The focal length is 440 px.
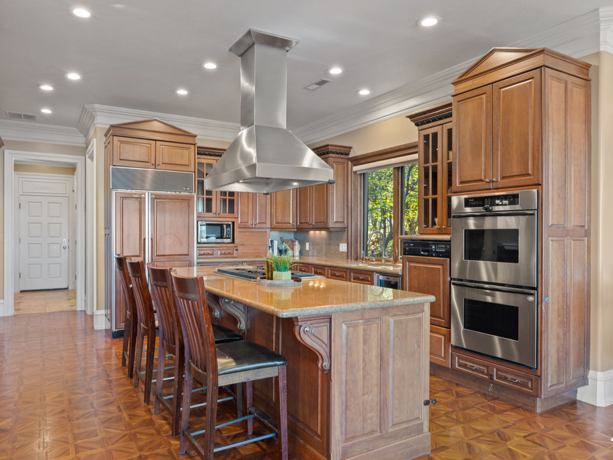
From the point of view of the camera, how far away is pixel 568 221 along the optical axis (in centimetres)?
317

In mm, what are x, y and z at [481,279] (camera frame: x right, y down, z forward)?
(1335, 381, 3390)

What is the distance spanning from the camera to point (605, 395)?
128 inches

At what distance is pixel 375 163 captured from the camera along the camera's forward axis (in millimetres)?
5452

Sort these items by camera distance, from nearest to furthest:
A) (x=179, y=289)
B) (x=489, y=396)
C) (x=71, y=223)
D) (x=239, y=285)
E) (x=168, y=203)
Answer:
(x=179, y=289) < (x=239, y=285) < (x=489, y=396) < (x=168, y=203) < (x=71, y=223)

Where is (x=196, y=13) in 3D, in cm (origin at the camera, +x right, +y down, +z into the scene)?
(-81, -158, 319)

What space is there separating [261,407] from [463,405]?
147 cm

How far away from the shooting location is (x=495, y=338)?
330 centimetres

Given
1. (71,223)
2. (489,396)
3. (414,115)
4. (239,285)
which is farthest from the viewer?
(71,223)

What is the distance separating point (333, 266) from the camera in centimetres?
520

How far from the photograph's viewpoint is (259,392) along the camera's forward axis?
301cm

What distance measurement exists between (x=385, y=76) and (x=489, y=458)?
349cm

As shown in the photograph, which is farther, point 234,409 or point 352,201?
point 352,201

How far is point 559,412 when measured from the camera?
10.2ft

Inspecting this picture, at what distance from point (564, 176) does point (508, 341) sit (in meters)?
1.23

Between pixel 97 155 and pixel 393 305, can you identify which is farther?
pixel 97 155

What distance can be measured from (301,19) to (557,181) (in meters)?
2.17

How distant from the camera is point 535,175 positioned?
3.06 m

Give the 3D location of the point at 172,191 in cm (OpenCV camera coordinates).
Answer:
(-172, -49, 559)

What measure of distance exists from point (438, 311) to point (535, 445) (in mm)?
1363

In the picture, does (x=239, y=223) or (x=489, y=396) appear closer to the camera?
(x=489, y=396)

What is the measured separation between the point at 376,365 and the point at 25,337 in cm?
462

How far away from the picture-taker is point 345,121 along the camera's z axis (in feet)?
19.5
